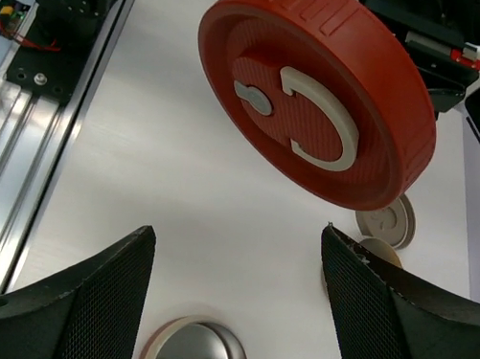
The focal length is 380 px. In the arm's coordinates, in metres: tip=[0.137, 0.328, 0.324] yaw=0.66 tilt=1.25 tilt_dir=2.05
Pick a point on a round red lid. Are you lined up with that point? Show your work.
Round red lid: pixel (308, 75)
Going straight down, the gripper lands at: (102, 283)
Gap right in the picture ≈ 0.014 m
Gap up in the picture ≈ 0.057 m
Picture right, in the arm's axes = (cos(yaw), sin(yaw)) = (cos(0.66), sin(0.66)) = (0.790, 0.613)
Picture up, in the arm's axes = (-sin(yaw), cos(yaw)) = (-0.613, 0.790)
Move = gap right * picture right + gap up * picture up = 0.014 * (0.790, 0.613) + 0.057 * (-0.613, 0.790) = (-0.024, 0.054) m
Goal = tip + move = (0.137, 0.328) + (-0.024, 0.054) = (0.113, 0.382) m
Distance to move = sqrt((-0.024)^2 + 0.054^2) = 0.059 m
Lined up (within 0.02 m)? 0.059 >= 0.02, so no
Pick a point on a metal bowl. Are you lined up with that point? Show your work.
Metal bowl: pixel (190, 343)
Going straight down, the gripper lands at: (102, 283)
Gap right in the picture ≈ 0.100 m
Gap up in the picture ≈ -0.062 m
Picture right, in the arm's axes = (cos(yaw), sin(yaw)) = (cos(0.66), sin(0.66)) = (0.790, 0.613)
Picture up, in the arm's axes = (-sin(yaw), cos(yaw)) = (-0.613, 0.790)
Move = gap right * picture right + gap up * picture up = 0.100 * (0.790, 0.613) + (-0.062) * (-0.613, 0.790) = (0.117, 0.012) m
Goal = tip + move = (0.137, 0.328) + (0.117, 0.012) = (0.254, 0.340) m
Distance to move = sqrt(0.117^2 + 0.012^2) = 0.118 m
Lined up (within 0.02 m)? 0.118 >= 0.02, so no
